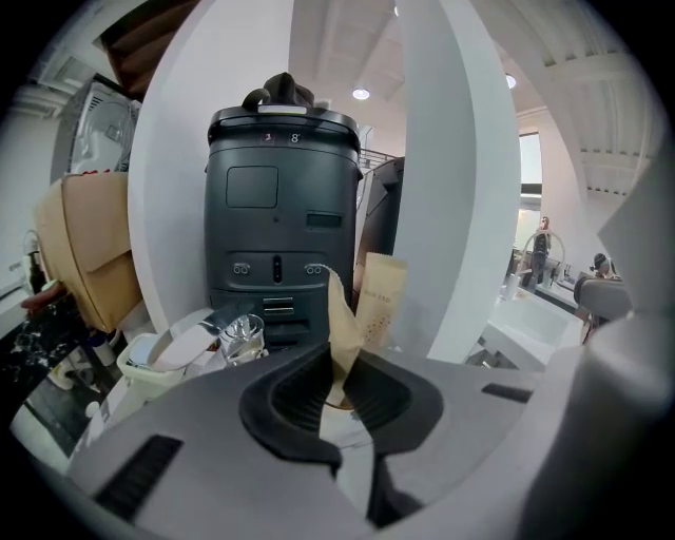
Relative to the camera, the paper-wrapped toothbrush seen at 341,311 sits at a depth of 9.9 centimeters.
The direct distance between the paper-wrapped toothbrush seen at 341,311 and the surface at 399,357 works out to 4.4 centimeters.
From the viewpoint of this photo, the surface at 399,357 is 8.1 centimeters away.
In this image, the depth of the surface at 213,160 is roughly 36.0 centimeters.
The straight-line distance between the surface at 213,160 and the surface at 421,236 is 63.3 centimeters.
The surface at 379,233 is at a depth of 77.1 centimeters.
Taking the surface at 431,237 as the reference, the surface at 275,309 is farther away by 21.2 centimeters.
